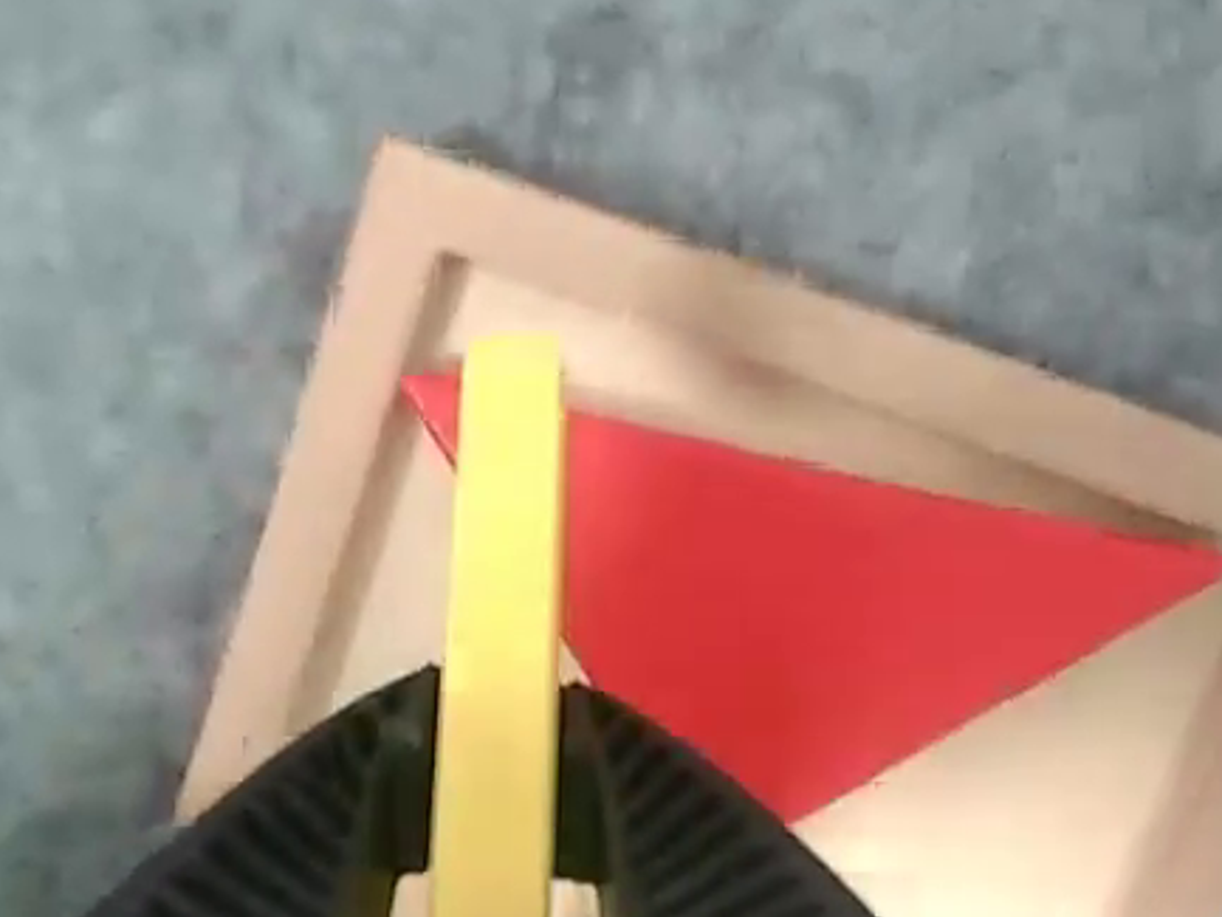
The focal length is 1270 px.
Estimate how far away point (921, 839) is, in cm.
15.7
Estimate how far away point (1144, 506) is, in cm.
14.4
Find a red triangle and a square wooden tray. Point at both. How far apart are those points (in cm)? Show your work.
Red triangle: at (805, 622), depth: about 14.6 cm
Square wooden tray: at (1062, 850), depth: about 15.5 cm
Difference in the image plane: about 4.3 cm
Depth difference = 15.5 - 14.6 = 0.9 cm
Straight-line distance = sqrt(difference in the image plane^2 + depth difference^2) = sqrt(4.3^2 + 0.9^2) = 4.4 cm
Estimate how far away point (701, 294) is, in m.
0.14
